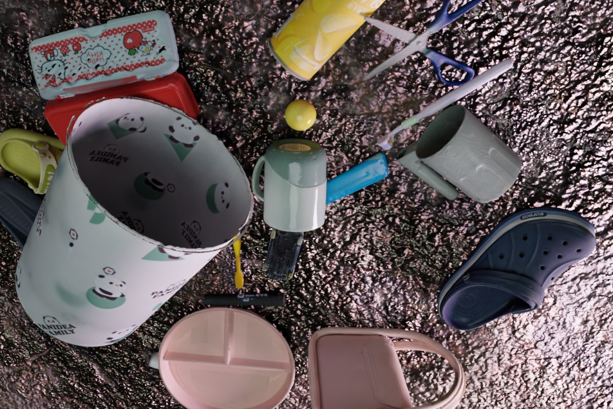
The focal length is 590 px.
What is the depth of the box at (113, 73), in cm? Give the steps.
Edge pixels: (37, 89), (179, 54)
Actual span across the line of sight ~ 18.9 cm
Span in the image = sqrt((179 - 37)**2 + (89 - 54)**2) = 146 px
Depth = focal length * actual span / span in the image = 590 * 18.9 / 146 = 76.4 cm
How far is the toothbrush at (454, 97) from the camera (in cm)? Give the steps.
Edge pixels: (379, 146), (510, 59)
Actual span across the line of sight ~ 19.5 cm
Span in the image = sqrt((510 - 379)**2 + (146 - 59)**2) = 157 px
Depth = focal length * actual span / span in the image = 590 * 19.5 / 157 = 73.3 cm
